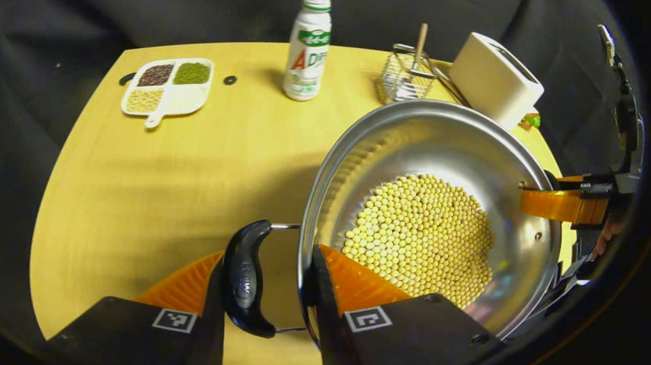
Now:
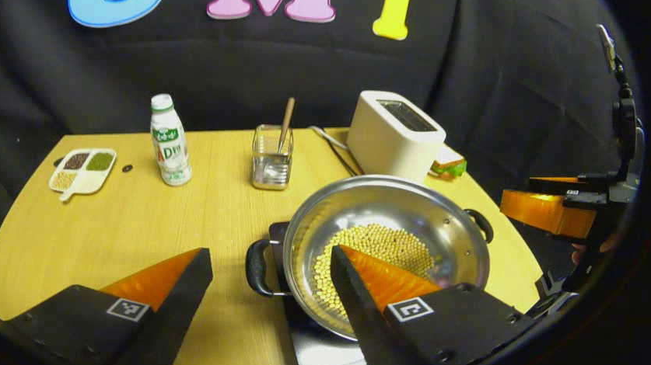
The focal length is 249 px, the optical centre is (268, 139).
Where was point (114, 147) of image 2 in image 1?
[206, 56]
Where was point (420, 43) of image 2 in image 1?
[499, 2]
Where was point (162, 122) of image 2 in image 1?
[317, 22]
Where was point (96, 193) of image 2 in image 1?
[197, 113]
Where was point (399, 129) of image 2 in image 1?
[516, 73]
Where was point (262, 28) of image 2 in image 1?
out of view
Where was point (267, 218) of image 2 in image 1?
hidden
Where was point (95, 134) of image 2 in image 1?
[172, 45]
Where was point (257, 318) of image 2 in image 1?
hidden
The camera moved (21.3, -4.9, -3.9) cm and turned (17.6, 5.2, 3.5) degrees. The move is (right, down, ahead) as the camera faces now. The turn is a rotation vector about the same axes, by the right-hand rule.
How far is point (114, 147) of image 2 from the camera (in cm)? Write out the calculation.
Same point in image 1: (206, 56)
Lens distortion: too large to triangulate
Estimated depth ~ 58.7 cm
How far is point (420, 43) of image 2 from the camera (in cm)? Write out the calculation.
Same point in image 1: (499, 2)
Lens distortion: too large to triangulate
Estimated depth ~ 71.3 cm
